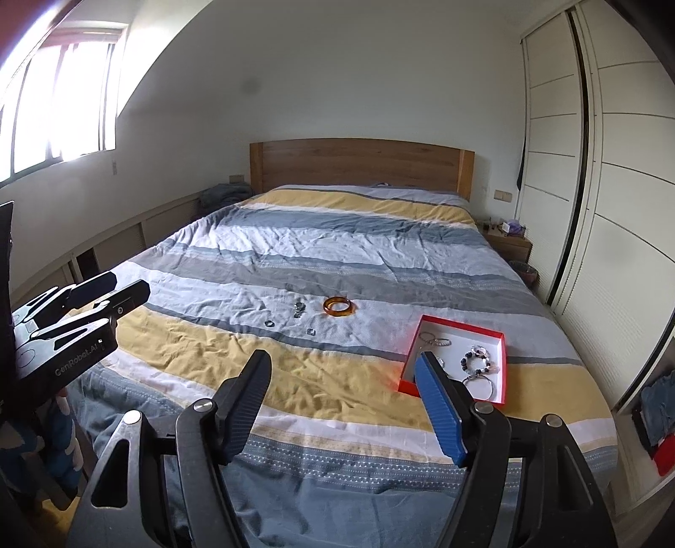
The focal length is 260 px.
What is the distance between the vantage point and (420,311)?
0.66 m

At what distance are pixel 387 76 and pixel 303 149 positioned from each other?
94.3 centimetres

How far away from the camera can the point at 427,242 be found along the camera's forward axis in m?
1.16

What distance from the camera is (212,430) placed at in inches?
2.69

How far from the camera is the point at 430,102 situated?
1.59 metres

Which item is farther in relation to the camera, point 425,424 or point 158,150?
point 158,150

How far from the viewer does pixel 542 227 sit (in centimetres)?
144.6

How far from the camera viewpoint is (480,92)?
1.44m

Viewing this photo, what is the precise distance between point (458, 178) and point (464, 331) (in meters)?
1.67

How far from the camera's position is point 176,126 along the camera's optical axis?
4.864 ft

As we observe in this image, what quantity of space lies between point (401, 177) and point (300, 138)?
89.6cm

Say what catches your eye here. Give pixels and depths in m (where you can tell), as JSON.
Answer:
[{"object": "amber bangle", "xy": [338, 307]}, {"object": "waste basket", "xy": [523, 272]}, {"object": "small ring", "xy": [269, 323]}, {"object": "red box", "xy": [460, 327], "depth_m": 0.556}, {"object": "beaded bracelet", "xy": [477, 358]}, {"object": "window", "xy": [63, 97]}]

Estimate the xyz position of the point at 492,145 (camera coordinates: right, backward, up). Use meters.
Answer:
(1.216, -1.645, 1.161)

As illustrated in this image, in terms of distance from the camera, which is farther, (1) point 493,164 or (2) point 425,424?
(1) point 493,164

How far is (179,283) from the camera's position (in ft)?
2.44

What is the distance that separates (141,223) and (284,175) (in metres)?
1.23

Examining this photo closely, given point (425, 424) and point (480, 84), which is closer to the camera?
point (425, 424)

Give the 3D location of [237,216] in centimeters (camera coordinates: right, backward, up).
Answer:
(-66.2, -148.7, 44.2)
